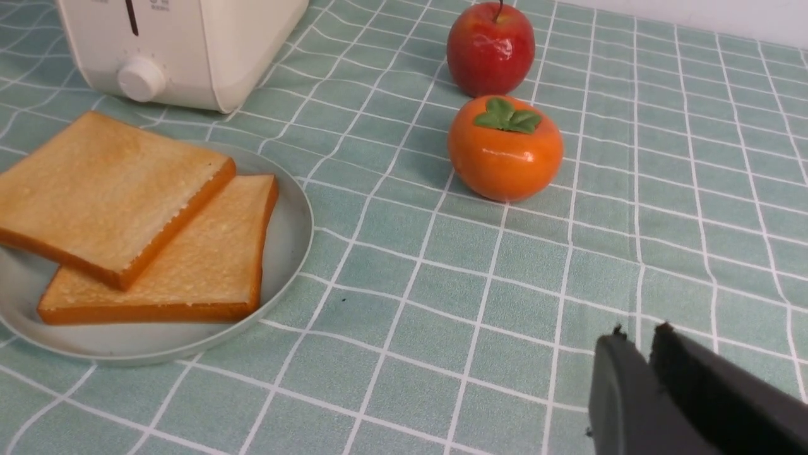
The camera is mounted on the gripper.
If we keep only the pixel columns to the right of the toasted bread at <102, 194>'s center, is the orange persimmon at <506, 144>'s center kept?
Yes

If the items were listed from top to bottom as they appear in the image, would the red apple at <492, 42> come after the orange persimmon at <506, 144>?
No

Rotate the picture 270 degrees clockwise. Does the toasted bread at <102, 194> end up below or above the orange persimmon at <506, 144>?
Below

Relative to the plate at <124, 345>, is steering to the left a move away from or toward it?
Toward

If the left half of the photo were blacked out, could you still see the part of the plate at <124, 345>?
No

